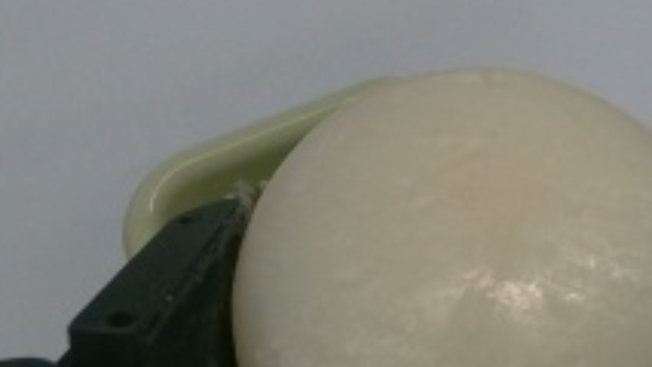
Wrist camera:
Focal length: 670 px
The distance from the camera to the spot at pixel (329, 108) is 0.164 m.
The distance from the camera to the spot at pixel (457, 4) is 0.218 m.
The distance from the camera to the spot at pixel (335, 65) is 0.211 m.
